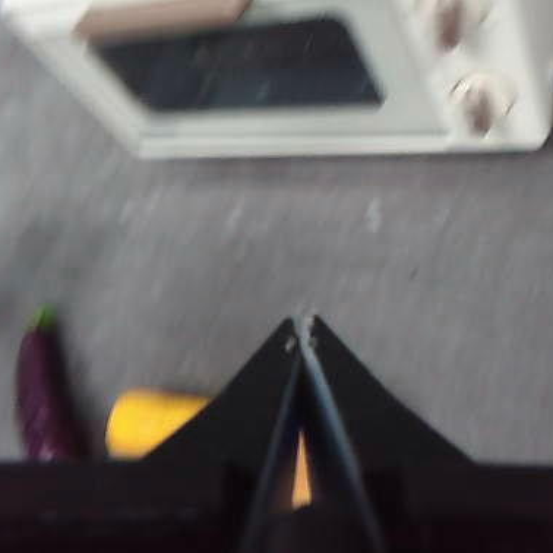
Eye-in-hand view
<question>Work out how far left or right the corn cob at (152, 422) is from the claw. (in metres) No need to be exact. Use a full sentence.</question>
<answer>With respect to the gripper tips, the lateral displacement of the corn cob at (152, 422) is 0.10 m left.</answer>
<question>How much reach is still needed along the approach axis to get level with the corn cob at (152, 422)? (in metres) No need to be exact. Use a full sentence.</question>
<answer>Along where the gripper points, the separation between its tips and the corn cob at (152, 422) is 0.23 m.</answer>
